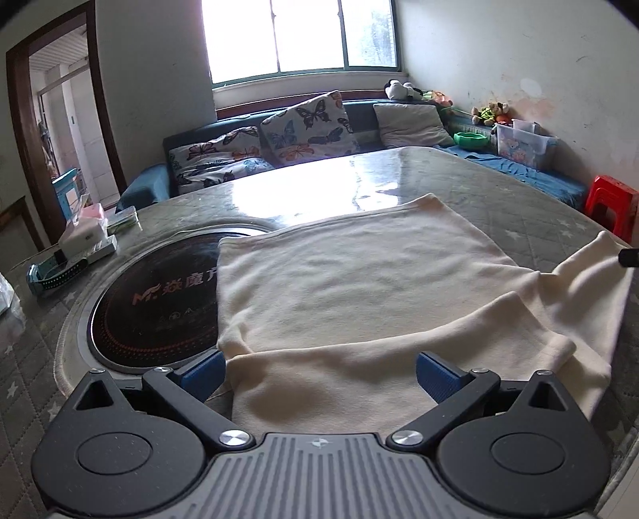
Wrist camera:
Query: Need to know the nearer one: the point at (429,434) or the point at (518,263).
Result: The point at (429,434)
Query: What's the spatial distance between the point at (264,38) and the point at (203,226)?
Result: 2.80 m
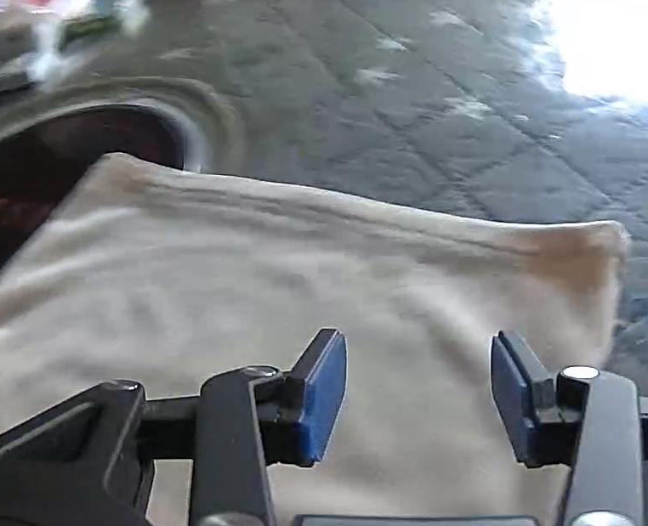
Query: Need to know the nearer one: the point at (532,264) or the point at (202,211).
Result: The point at (532,264)
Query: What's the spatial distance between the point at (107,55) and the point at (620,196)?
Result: 0.43 m
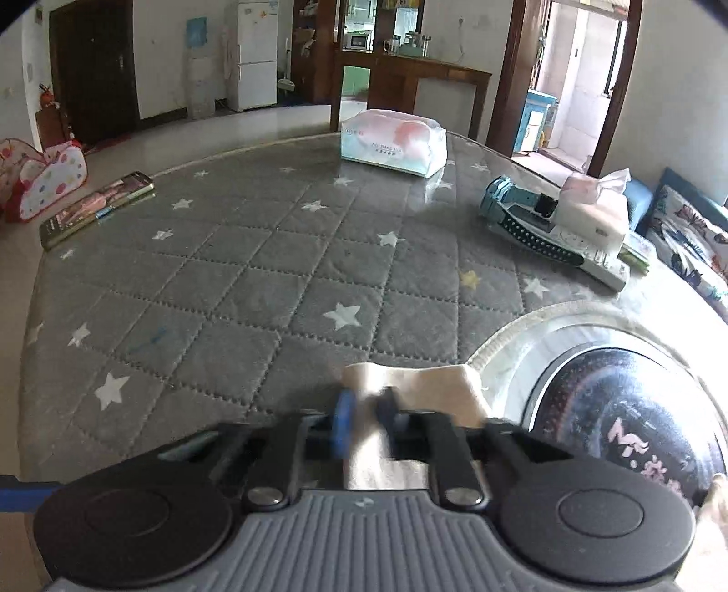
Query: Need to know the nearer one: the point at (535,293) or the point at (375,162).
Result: The point at (535,293)
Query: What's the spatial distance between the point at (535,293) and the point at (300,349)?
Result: 0.19 m
